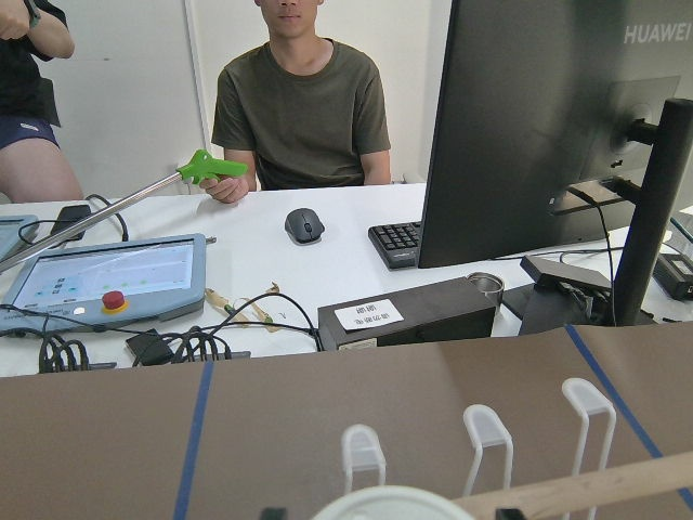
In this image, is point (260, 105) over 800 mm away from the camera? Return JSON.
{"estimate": true}
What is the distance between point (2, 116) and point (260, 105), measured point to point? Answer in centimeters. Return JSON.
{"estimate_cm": 66.7}
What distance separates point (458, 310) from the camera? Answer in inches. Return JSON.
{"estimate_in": 26.4}
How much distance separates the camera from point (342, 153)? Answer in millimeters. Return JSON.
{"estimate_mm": 1389}
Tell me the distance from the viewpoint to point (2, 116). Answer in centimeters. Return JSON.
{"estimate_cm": 128.7}
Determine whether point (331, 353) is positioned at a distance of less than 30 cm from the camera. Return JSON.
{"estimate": false}
